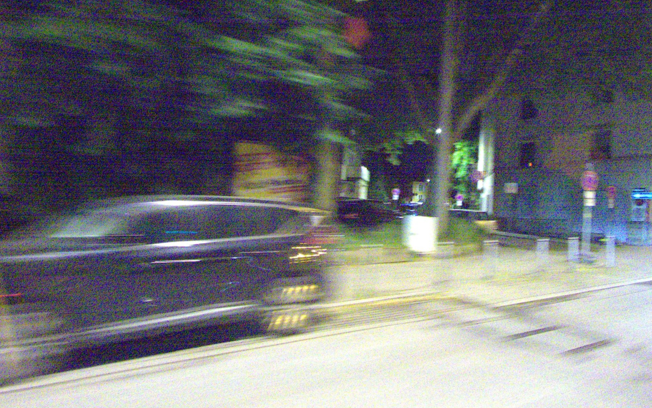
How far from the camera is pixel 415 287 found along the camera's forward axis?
764cm

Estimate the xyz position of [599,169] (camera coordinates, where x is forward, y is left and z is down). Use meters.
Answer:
(22.14, -15.36, -1.86)

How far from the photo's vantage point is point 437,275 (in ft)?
27.1

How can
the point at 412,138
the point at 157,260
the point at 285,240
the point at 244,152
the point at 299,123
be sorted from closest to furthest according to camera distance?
the point at 157,260, the point at 285,240, the point at 299,123, the point at 244,152, the point at 412,138

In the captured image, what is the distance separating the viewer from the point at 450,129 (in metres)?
15.2

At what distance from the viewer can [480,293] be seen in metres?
7.43

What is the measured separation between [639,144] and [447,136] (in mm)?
12811

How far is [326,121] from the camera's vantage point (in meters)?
8.12

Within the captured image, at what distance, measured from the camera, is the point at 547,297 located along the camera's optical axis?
7414 mm

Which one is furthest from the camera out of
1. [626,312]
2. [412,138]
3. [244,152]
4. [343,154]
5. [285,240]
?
[343,154]

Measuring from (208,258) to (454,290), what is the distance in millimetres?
5171

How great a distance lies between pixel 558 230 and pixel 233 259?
2459 centimetres

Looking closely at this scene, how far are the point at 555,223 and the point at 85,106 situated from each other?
82.2ft

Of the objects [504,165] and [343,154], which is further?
[343,154]

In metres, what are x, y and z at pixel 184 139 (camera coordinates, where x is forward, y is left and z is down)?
(9.86, 3.72, -1.61)

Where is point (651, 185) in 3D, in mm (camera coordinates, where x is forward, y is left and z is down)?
(20613, -16945, -901)

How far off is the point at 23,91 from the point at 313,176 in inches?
298

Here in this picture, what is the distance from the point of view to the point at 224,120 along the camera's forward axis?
8927mm

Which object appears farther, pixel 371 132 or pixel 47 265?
pixel 371 132

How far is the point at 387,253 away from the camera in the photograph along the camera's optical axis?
10.9 metres

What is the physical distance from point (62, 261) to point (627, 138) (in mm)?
25887

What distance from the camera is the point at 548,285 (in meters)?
8.38

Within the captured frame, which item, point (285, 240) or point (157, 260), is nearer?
point (157, 260)
